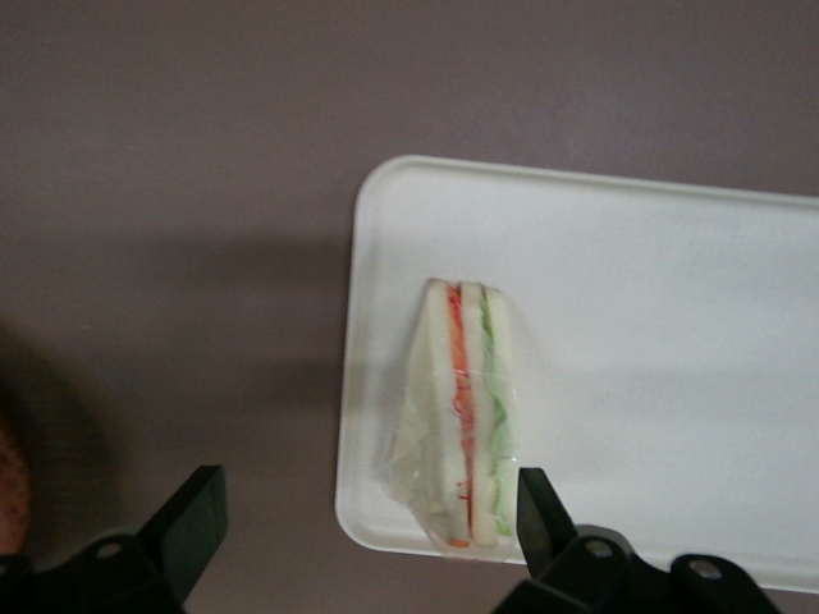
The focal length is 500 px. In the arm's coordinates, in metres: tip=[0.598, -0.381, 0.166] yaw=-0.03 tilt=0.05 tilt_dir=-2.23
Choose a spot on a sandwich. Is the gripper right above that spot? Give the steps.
Sandwich: at (453, 466)
Spot straight below the gripper: (399, 344)
Error right in the picture ≈ 0.030 m
Error up in the picture ≈ -0.046 m
Picture right, in the arm's axes = (cos(yaw), sin(yaw)) = (cos(-0.03), sin(-0.03)) = (1.000, -0.030)
Picture up, in the arm's axes = (-sin(yaw), cos(yaw)) = (0.030, 1.000)
Move = error right · picture right + error up · picture up = 0.030 · (1.000, -0.030) + (-0.046) · (0.030, 1.000) = (0.029, -0.047) m
New position = tip + move = (0.598, -0.381) + (0.029, -0.047) = (0.627, -0.428) m
Length of the move = √(0.029² + (-0.047)²) = 0.055 m
Lined up (within 0.02 m)? 0.055 ≥ 0.02, so no
